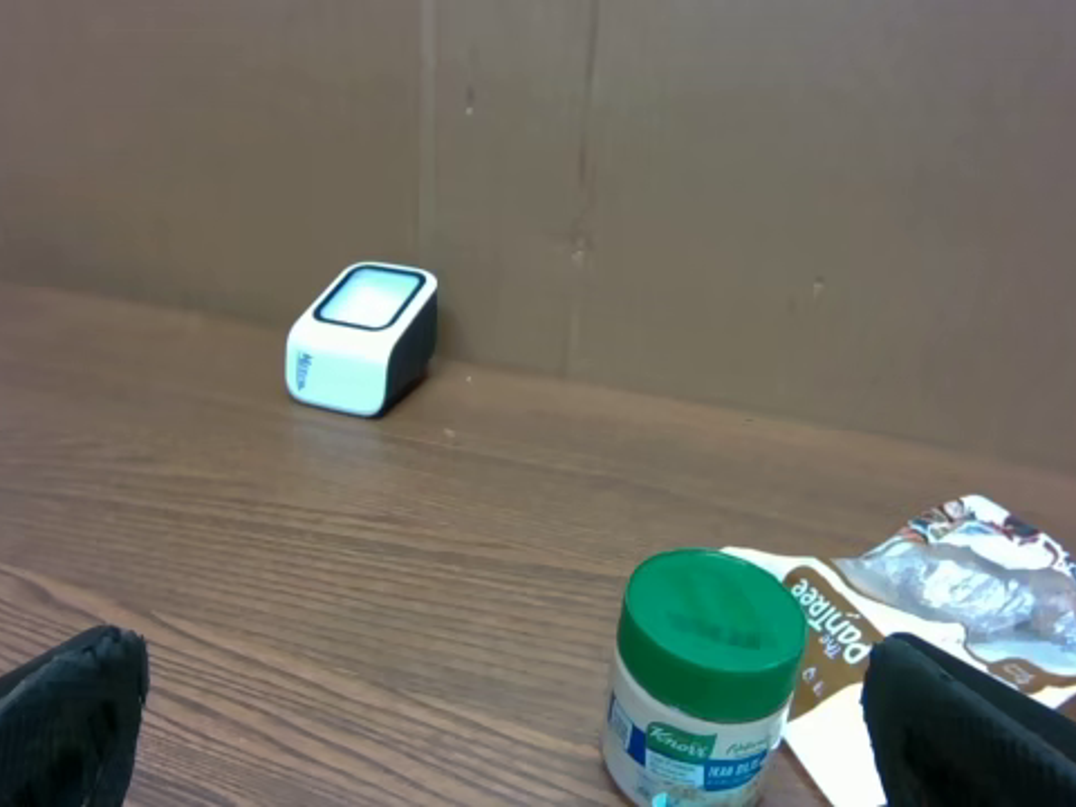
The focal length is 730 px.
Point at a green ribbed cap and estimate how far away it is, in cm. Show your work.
Location: (713, 619)
Edge pixels: (622, 611), (800, 660)
Size in pixels = √((800 - 622)² + (660 - 611)²) = 185 px
Real size ≈ 6.1 cm
Depth = focal length × real size / size in pixels = 730 × 6.1 / 185 = 24.1 cm
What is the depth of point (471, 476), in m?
0.501
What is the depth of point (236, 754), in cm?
29.2
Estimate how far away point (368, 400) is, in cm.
56.0
